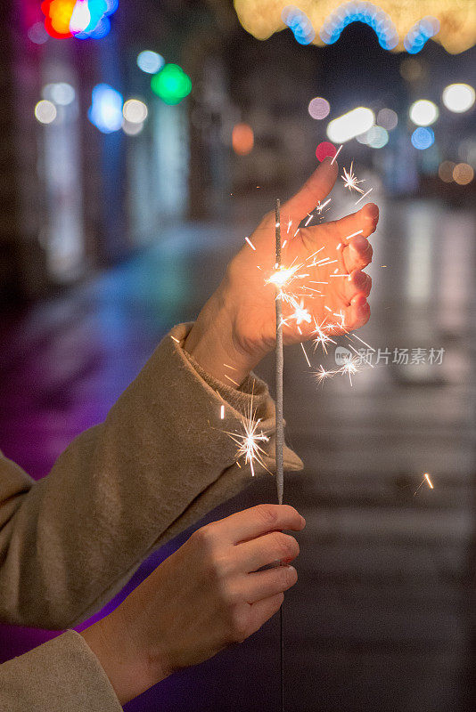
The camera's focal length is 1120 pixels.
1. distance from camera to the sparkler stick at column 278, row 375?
Roughly 725 millimeters
